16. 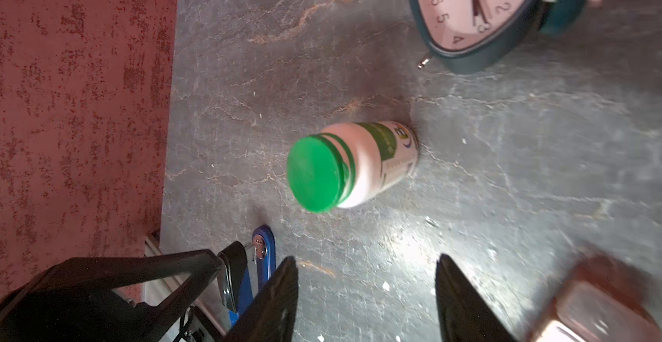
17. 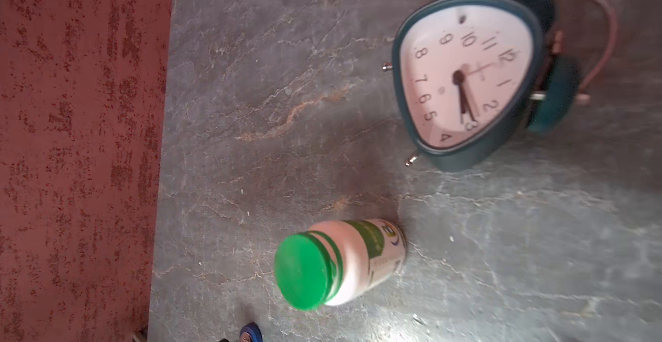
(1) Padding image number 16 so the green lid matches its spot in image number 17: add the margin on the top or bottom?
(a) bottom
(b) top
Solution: b
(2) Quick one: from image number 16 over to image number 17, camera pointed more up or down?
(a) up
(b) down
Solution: a
